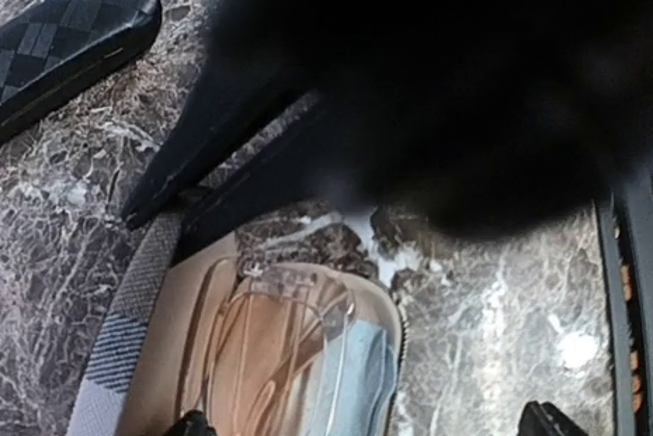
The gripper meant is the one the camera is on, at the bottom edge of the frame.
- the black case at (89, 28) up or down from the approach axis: Up.
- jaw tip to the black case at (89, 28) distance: 23.0 centimetres.
